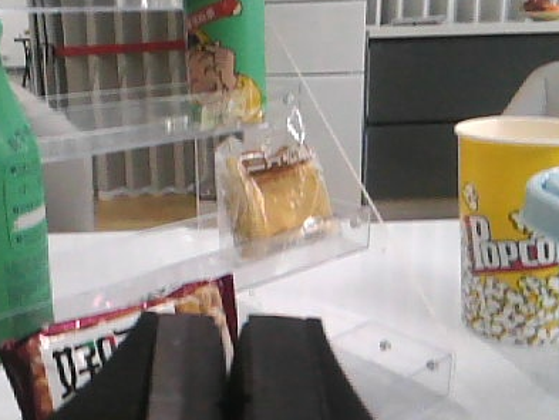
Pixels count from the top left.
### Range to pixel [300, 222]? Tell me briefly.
The camera sees pixel [300, 222] at a depth of 52.6 cm.

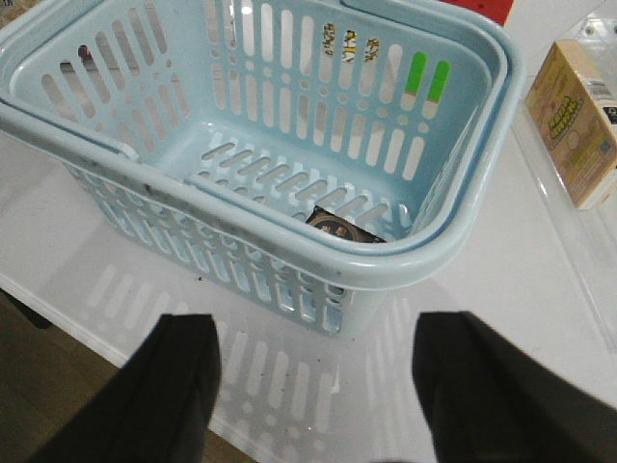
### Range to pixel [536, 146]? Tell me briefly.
The camera sees pixel [536, 146] at a depth of 51.7 cm.

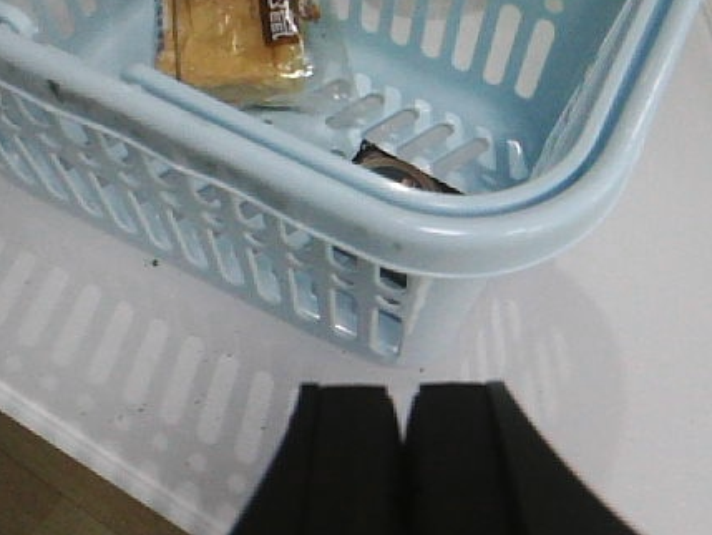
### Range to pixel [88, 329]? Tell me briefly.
The camera sees pixel [88, 329] at a depth of 39.8 cm.

